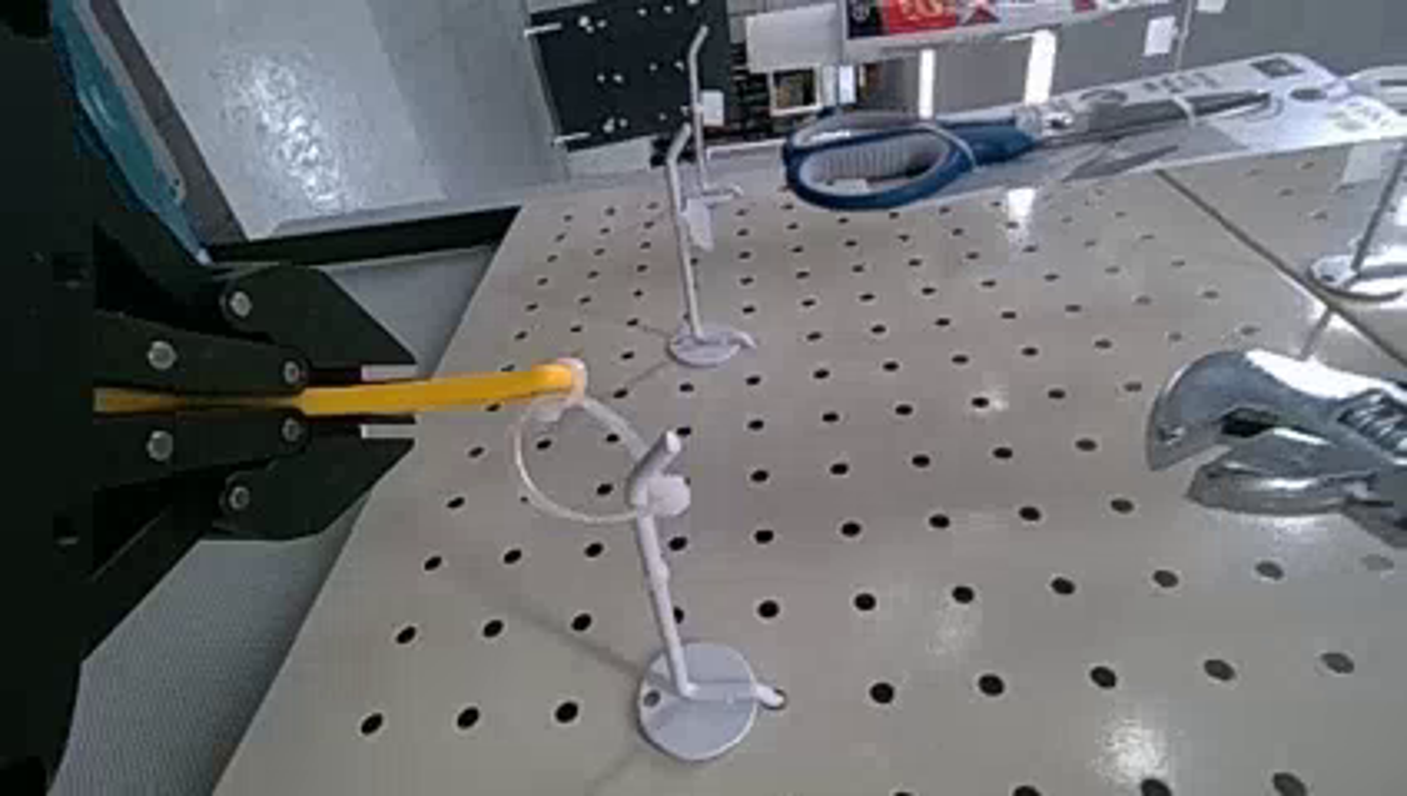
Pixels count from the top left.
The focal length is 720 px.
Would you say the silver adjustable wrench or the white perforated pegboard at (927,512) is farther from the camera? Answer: the white perforated pegboard
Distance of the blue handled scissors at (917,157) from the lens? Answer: roughly 10.2 in
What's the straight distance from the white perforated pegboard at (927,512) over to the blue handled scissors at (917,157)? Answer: roughly 5.0 in
